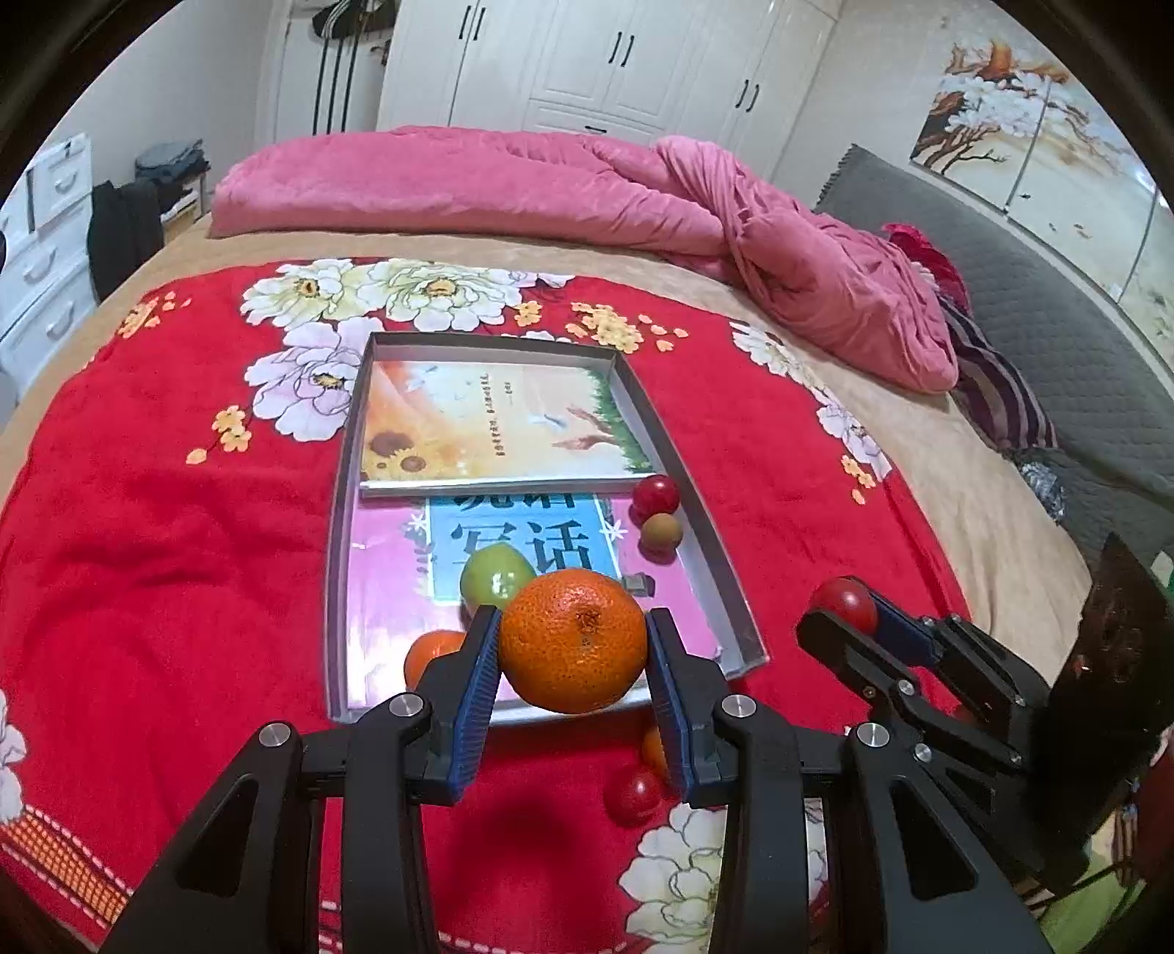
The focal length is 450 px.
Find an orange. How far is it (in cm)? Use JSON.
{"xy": [572, 643], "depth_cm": 10.0}
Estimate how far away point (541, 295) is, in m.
0.476
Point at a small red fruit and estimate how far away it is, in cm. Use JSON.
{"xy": [633, 789], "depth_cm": 18.5}
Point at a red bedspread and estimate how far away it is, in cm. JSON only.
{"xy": [213, 634], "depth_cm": 18.1}
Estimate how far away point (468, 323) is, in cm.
40.8
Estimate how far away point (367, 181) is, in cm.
52.2
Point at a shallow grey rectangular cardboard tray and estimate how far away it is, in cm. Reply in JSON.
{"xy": [719, 594], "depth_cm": 27.3}
